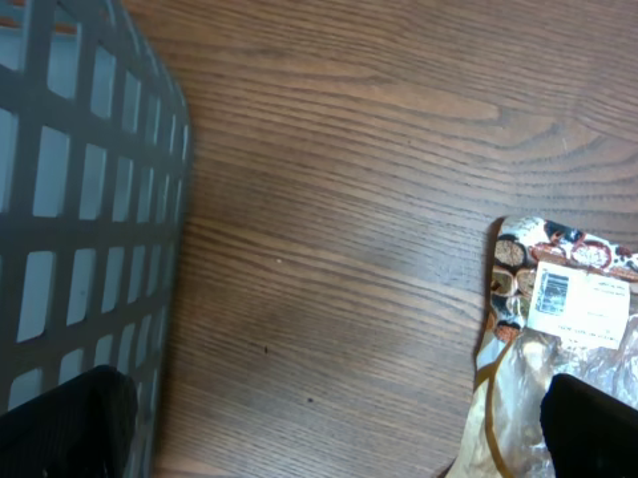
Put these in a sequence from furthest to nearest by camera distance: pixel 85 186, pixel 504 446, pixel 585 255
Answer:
pixel 504 446
pixel 585 255
pixel 85 186

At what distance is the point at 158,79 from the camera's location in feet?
0.729

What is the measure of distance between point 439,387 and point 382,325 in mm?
56

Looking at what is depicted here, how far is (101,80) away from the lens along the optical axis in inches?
6.41

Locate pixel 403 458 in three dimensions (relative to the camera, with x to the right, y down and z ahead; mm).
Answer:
(57, 148, 286)

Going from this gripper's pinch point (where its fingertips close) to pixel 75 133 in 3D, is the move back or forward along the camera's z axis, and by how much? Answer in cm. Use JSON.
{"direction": "forward", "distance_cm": 5.4}

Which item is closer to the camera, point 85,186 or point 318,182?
point 85,186

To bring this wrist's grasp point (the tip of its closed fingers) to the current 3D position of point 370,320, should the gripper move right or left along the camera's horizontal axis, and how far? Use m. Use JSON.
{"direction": "right", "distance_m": 0.032}

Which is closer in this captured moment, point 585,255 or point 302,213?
point 585,255

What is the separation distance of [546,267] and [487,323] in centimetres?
5.5

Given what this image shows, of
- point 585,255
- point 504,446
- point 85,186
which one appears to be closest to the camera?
point 85,186

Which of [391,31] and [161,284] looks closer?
[161,284]

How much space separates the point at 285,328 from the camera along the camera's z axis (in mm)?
295

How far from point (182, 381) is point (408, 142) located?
0.741ft

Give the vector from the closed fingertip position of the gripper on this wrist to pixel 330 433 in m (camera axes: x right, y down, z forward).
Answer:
(0.005, 0.098, 0.196)

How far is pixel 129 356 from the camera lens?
0.716ft

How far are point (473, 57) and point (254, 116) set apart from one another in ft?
0.503

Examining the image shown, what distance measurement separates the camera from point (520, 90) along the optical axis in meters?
0.282

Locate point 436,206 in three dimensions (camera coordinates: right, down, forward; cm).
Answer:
(7.9, -2.2, 28.6)

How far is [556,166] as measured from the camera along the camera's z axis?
27.9 cm

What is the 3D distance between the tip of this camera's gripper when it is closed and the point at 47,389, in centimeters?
10.7

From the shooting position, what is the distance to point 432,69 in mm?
287

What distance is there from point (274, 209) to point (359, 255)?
0.066 meters

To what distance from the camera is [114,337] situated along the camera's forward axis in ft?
0.639

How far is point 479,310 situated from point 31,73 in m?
0.263

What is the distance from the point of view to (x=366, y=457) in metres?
0.289

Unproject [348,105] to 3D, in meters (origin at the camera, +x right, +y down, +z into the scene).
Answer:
(0.020, -0.090, 0.292)
